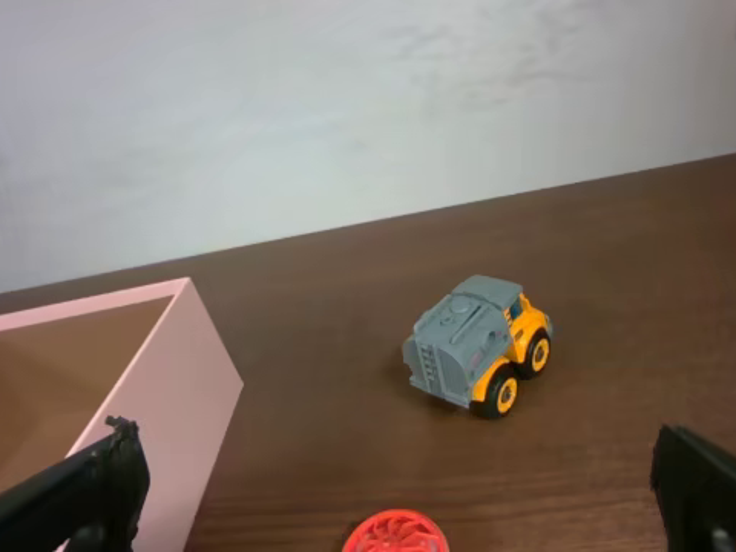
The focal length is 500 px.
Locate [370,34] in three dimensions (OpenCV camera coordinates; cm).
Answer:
(0.3, -26.1, 53.5)

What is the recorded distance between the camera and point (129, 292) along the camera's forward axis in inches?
14.31

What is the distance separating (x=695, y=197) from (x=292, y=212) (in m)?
0.453

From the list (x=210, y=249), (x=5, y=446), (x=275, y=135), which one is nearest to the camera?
(x=5, y=446)

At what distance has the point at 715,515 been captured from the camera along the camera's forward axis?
0.075 meters

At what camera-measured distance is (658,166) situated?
1.883 feet

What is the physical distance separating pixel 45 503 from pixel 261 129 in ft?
1.863

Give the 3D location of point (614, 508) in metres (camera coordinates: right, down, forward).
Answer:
(0.123, 0.116, 0.242)

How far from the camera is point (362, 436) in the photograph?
324 millimetres

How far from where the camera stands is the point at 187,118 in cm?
59.4

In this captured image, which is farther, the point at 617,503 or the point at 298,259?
the point at 298,259

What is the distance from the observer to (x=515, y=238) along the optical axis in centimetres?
50.1

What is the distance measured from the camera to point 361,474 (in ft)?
0.981

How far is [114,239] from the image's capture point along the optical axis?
0.678 m

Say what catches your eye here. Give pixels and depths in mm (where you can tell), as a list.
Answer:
- disc [394,535]
- truck [476,345]: 281 mm

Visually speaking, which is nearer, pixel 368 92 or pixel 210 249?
pixel 368 92

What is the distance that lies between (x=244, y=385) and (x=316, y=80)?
0.350 m

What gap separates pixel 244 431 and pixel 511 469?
0.186 meters
